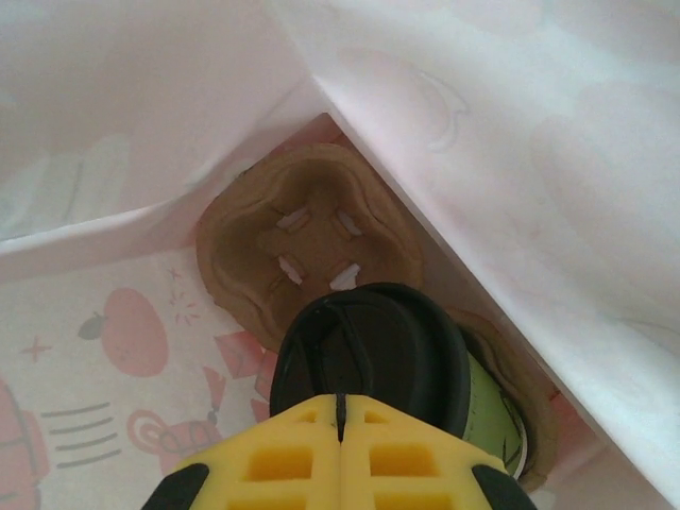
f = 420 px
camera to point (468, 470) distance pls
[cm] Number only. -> 6.1
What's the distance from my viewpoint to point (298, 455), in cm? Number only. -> 7.1
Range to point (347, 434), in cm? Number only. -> 7.2
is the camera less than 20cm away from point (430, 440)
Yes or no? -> yes
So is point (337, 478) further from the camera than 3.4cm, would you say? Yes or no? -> yes
